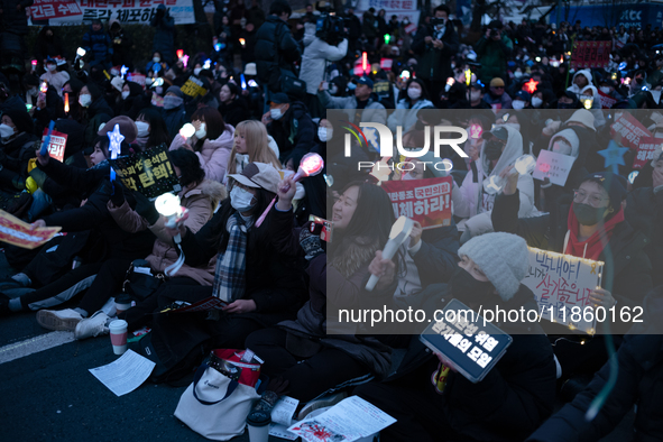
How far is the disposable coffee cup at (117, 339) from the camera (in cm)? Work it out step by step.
Endpoints: (118, 319), (118, 354)
Real size ≈ 23.6 cm
Size in the image = 354 - 319 = 35 px
Focal length ≈ 540 px
Depth = focal length · real size / size in the image = 540 · 23.6 / 35 = 364.1 cm
